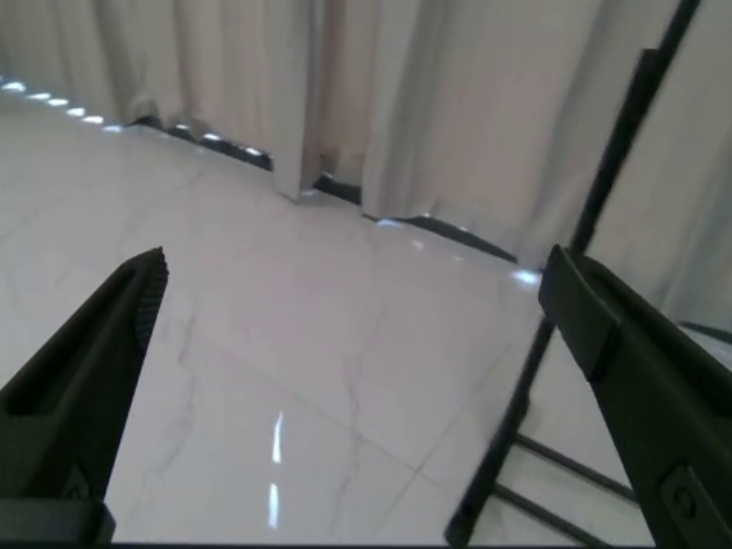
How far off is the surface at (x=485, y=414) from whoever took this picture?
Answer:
about 1.11 meters
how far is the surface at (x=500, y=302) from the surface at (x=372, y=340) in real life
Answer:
about 0.44 meters
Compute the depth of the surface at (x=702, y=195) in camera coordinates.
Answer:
about 1.34 meters
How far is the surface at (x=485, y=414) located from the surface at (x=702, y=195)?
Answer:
about 0.81 meters
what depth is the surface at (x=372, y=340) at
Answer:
about 1.27 meters
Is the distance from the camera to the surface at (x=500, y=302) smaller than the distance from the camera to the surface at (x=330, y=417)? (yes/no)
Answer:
no
